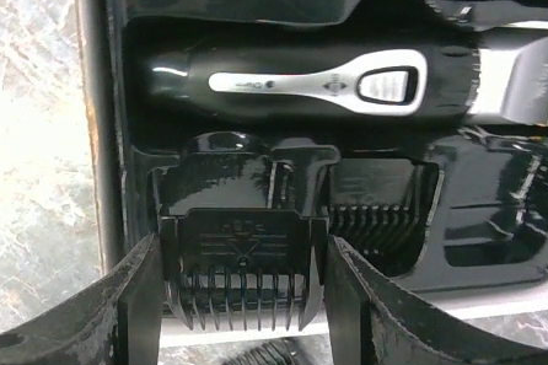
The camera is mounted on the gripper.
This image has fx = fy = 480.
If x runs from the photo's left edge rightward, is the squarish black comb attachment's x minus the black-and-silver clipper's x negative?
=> yes
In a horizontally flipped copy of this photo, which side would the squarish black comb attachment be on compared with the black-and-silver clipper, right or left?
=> right
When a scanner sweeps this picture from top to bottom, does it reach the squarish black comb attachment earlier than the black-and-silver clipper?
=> no
